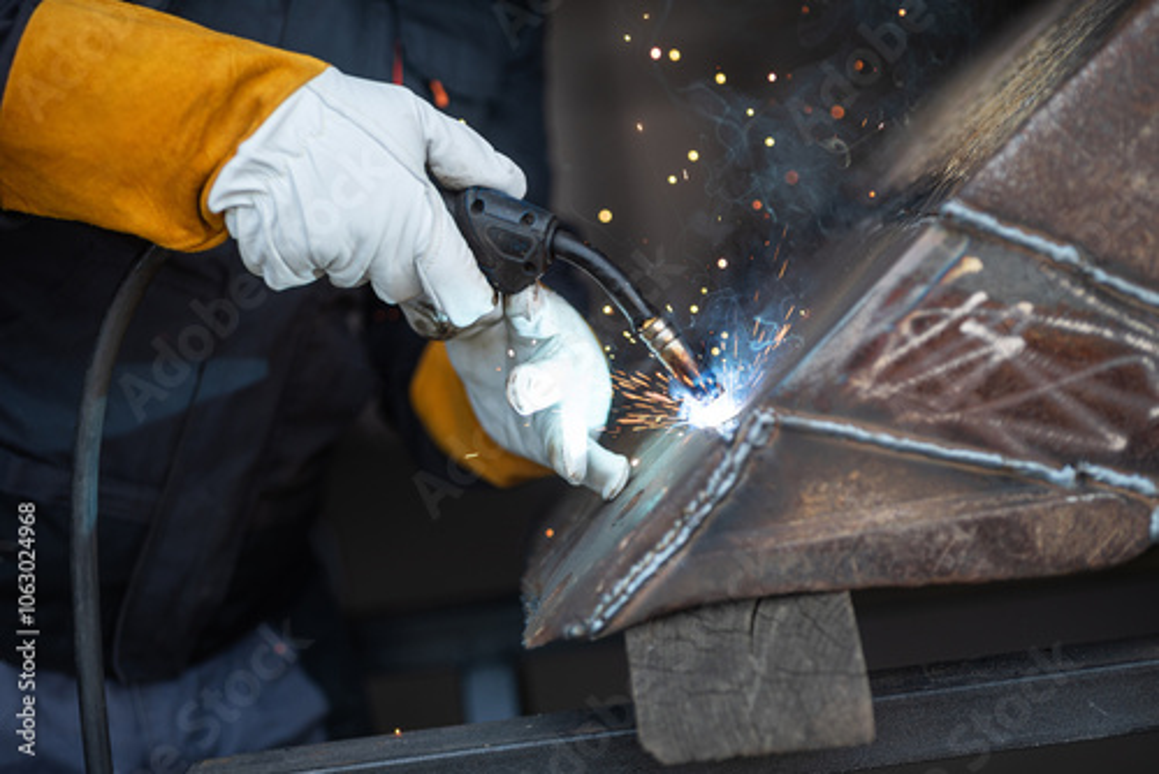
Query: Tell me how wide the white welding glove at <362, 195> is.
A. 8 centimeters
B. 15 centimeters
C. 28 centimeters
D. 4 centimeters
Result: B.
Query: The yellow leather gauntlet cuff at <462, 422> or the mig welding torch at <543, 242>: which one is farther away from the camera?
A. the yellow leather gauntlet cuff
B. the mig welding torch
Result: A.
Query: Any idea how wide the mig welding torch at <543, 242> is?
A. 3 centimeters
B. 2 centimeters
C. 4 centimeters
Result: C.
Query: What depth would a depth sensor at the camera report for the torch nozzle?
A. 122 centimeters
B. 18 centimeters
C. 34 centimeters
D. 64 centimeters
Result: D.
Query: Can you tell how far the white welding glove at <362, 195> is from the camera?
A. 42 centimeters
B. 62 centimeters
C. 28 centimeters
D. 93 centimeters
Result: B.
